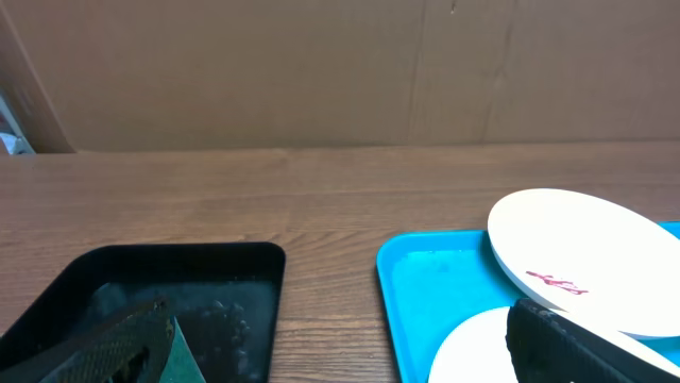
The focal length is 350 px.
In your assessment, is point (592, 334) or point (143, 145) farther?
point (143, 145)

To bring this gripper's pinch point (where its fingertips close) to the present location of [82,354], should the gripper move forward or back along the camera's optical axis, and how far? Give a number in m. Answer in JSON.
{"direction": "back", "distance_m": 0.032}

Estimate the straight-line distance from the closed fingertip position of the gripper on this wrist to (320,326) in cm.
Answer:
21.0

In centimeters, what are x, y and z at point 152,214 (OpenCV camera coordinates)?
(-23.7, 2.8, 43.2)

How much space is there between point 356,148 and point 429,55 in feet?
0.625

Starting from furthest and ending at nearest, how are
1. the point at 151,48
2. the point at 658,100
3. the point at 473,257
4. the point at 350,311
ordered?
the point at 658,100
the point at 151,48
the point at 473,257
the point at 350,311

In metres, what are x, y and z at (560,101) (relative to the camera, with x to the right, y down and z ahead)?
(0.382, -0.158, 0.596)

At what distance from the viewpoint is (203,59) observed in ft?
1.755

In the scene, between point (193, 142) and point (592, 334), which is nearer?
point (592, 334)

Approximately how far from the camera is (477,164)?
0.553 metres

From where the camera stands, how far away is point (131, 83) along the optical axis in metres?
0.552

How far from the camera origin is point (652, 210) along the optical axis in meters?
0.438

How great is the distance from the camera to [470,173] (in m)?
0.524

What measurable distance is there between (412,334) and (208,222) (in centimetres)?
27.1

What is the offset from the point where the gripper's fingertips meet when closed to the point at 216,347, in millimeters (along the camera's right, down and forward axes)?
(-97, 88, 173)

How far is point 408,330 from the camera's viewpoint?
0.925 ft

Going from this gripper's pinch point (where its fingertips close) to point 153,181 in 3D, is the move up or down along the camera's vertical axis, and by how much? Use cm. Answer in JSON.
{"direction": "up", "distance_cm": 5.0}

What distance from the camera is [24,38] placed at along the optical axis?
513 mm

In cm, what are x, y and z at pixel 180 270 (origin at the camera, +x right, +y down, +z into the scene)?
(-15.2, 7.4, 32.4)

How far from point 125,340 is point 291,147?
555mm

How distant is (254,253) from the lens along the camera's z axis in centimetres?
31.7

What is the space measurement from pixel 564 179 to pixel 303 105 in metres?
0.422

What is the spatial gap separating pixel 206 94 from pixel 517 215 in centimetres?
49.2

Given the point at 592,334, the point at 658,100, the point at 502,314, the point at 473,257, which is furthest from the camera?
the point at 658,100

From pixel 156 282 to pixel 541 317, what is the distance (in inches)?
13.13

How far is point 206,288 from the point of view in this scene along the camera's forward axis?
12.66 inches

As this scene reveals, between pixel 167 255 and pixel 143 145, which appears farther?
pixel 143 145
